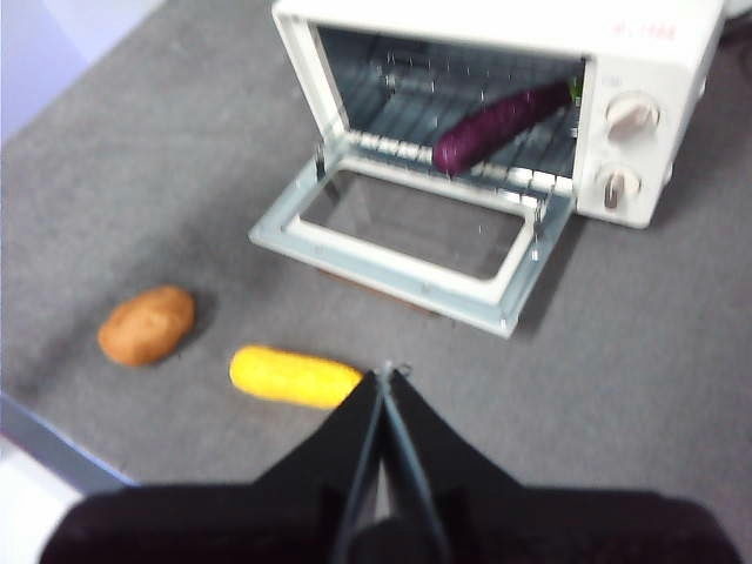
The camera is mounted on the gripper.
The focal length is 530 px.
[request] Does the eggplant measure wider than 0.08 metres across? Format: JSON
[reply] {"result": false}
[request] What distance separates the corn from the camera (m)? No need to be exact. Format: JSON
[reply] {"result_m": 0.46}
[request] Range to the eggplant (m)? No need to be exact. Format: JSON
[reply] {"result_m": 0.46}
